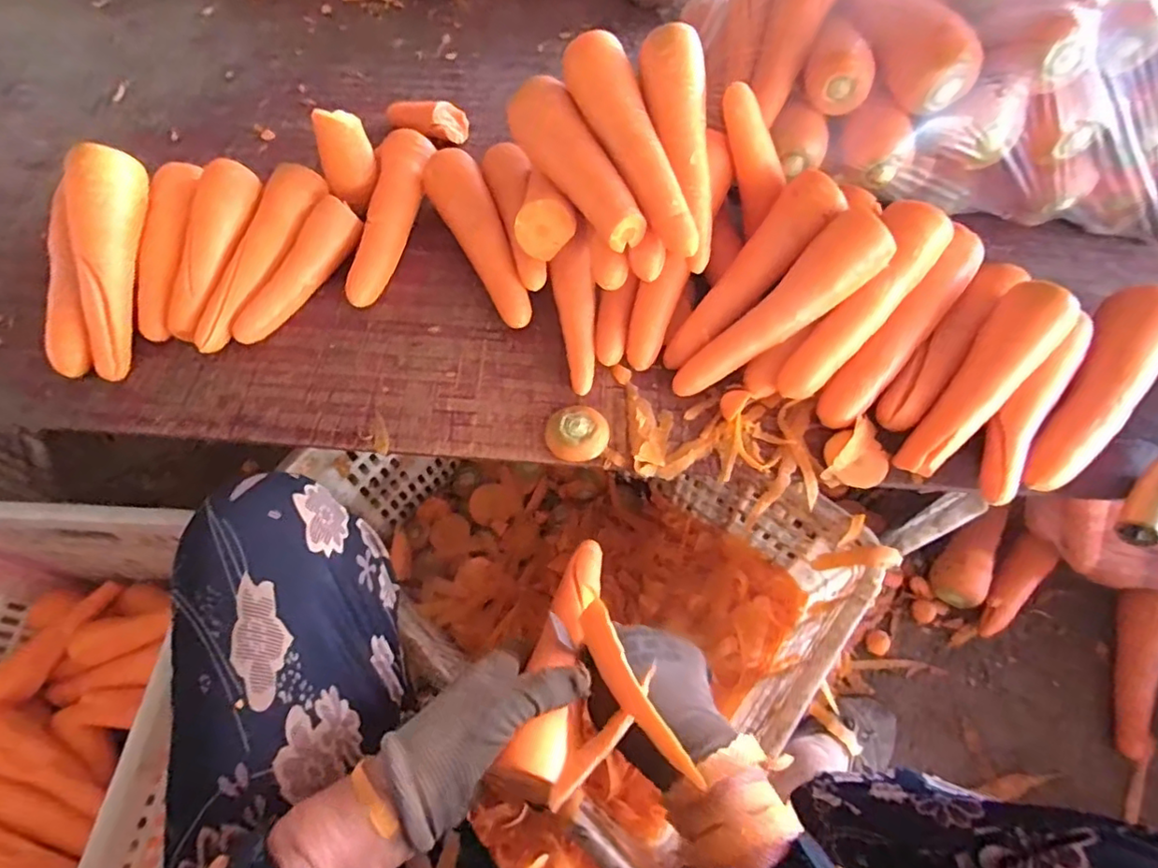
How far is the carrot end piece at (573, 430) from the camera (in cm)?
51.1
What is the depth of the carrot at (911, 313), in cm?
51.5
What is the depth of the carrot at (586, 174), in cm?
50.3
